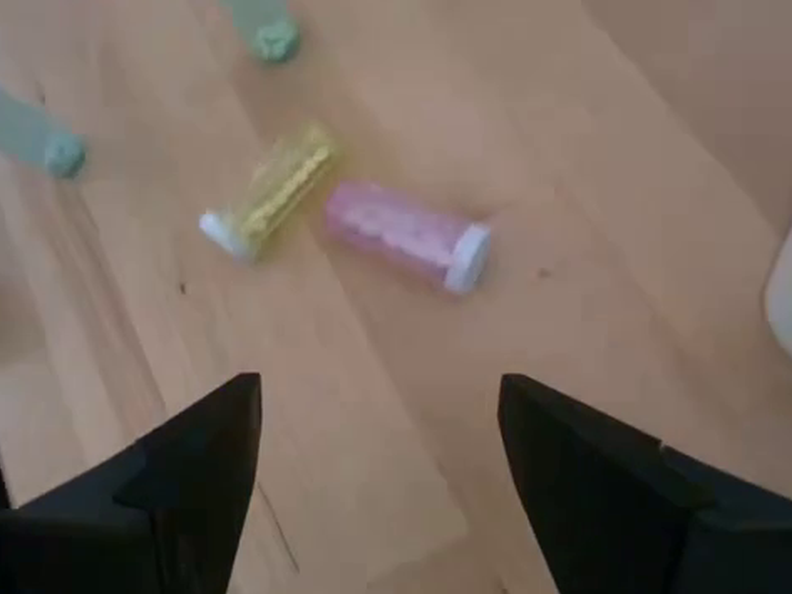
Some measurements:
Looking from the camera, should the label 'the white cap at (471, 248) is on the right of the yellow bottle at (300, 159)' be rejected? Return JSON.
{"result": "no"}
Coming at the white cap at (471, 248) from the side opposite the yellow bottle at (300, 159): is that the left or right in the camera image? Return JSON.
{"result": "right"}
